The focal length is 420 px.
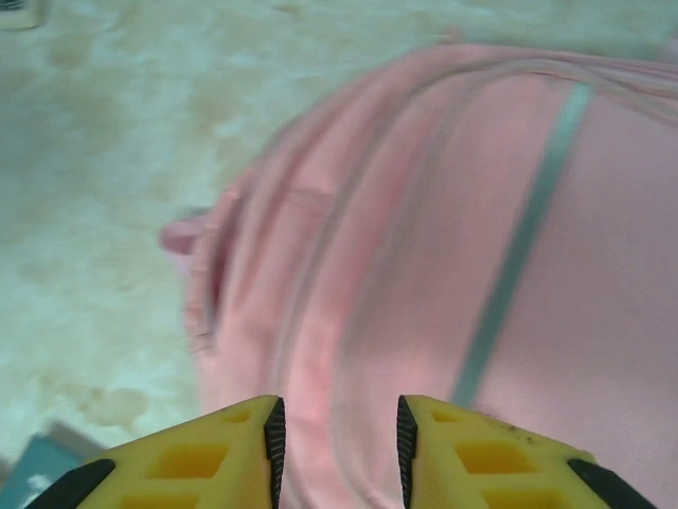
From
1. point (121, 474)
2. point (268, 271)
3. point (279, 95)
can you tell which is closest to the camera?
point (121, 474)

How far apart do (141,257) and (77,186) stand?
0.077 metres

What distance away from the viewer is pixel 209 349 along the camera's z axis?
19.6cm

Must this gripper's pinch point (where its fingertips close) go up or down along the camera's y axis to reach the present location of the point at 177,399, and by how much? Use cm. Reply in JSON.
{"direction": "down", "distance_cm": 5.3}

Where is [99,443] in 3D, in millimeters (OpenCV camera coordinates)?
(-151, 116, 258)

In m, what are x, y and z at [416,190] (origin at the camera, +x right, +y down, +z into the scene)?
(0.038, -0.033, 0.202)

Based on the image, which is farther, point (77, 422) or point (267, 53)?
point (267, 53)

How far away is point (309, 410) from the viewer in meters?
0.179

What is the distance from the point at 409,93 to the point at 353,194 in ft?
0.220

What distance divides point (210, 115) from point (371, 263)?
19.1cm

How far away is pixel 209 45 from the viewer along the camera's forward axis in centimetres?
31.9

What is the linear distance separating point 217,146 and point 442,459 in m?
0.280

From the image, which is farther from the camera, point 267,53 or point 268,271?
point 267,53

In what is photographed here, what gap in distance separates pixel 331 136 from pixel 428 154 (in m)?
0.050

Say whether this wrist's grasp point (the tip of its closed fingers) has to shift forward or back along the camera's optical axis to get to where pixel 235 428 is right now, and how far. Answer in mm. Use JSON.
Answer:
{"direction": "back", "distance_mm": 20}

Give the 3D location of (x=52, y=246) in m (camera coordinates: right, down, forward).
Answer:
(-0.202, -0.009, 0.291)

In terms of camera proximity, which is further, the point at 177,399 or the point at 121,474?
the point at 177,399

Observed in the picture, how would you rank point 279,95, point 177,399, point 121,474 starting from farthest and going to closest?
point 279,95, point 177,399, point 121,474

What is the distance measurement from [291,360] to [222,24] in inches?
10.85

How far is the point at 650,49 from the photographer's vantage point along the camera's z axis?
0.293 metres

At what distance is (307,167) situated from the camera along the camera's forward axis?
20.8 centimetres

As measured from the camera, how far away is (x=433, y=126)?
0.209m

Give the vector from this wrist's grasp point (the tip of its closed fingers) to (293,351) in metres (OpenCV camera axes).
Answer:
(-0.020, 0.005, 0.089)

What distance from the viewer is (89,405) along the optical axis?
264 mm

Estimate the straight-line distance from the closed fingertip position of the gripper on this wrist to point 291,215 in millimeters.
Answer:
124

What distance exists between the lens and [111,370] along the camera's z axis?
268 millimetres

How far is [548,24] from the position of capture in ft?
0.993
